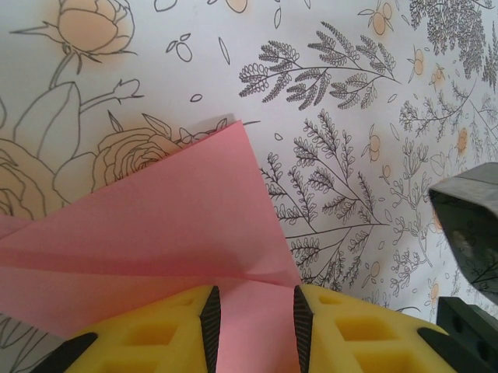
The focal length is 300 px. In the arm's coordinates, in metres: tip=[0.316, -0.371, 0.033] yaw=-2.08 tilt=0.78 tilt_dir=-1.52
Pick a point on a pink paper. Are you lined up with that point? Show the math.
Pink paper: pixel (189, 221)
Where the gripper would land, going straight down: (229, 283)
Offset right in the image: about -0.015 m
Offset up in the image: about 0.024 m
Image right, in the arm's axes = (cos(yaw), sin(yaw)) = (cos(-2.08), sin(-2.08)) = (-0.487, -0.873)
Image up, in the arm's axes = (-sin(yaw), cos(yaw)) = (0.873, -0.487)
Move = offset right * image right + offset up * image up = -0.015 * (-0.487, -0.873) + 0.024 * (0.873, -0.487) = (0.028, 0.001) m
Target = tip + move = (0.316, -0.371) + (0.028, 0.001) = (0.344, -0.370) m
Distance to move = sqrt(0.028^2 + 0.001^2) = 0.028 m
Lined up (within 0.02 m)? 0.028 >= 0.02, so no
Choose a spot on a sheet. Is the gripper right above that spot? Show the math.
Sheet: pixel (363, 99)
Where the gripper would land, going straight down: (229, 283)
Offset right in the image: about 0.081 m
Offset up in the image: about 0.073 m
Image right, in the arm's axes = (cos(yaw), sin(yaw)) = (cos(-2.08), sin(-2.08)) = (-0.487, -0.873)
Image up, in the arm's axes = (-sin(yaw), cos(yaw)) = (0.873, -0.487)
Move = offset right * image right + offset up * image up = 0.081 * (-0.487, -0.873) + 0.073 * (0.873, -0.487) = (0.024, -0.106) m
Target = tip + move = (0.316, -0.371) + (0.024, -0.106) = (0.340, -0.477) m
Distance to move = sqrt(0.024^2 + (-0.106)^2) = 0.109 m
Lined up (within 0.02 m)? 0.109 >= 0.02, so no
